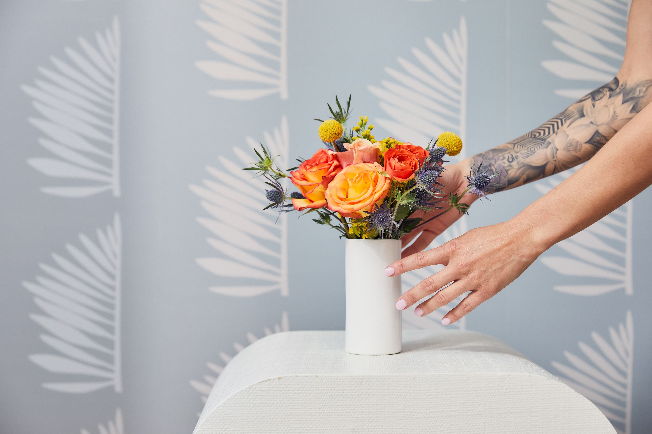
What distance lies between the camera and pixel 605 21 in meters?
1.34

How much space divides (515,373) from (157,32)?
132 cm

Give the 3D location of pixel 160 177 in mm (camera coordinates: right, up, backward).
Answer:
(-515, 122, -1286)

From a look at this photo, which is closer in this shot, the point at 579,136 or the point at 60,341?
the point at 579,136

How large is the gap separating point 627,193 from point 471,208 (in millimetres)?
667

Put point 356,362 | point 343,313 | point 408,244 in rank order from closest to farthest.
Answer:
1. point 356,362
2. point 408,244
3. point 343,313

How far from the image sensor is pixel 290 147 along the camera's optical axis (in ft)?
4.27

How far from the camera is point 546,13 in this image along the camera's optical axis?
1335mm

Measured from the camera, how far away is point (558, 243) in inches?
53.6

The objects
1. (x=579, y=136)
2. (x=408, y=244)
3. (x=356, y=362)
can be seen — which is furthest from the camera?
(x=408, y=244)

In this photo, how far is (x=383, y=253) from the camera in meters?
0.74

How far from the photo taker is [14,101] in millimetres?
1258

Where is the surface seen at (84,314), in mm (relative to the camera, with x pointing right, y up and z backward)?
(-745, -302, -1272)

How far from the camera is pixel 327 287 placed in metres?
1.32

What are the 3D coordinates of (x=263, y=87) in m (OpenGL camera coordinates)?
(-0.20, 0.41, -1.30)

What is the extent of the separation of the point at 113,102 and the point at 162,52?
0.71 ft

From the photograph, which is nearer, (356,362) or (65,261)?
(356,362)

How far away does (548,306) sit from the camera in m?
1.34

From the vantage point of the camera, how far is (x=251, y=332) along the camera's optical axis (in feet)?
4.27

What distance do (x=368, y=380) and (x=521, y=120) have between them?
1.07m

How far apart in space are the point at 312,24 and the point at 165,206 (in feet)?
2.41

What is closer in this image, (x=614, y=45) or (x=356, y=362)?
(x=356, y=362)

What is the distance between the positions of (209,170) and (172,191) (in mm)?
131
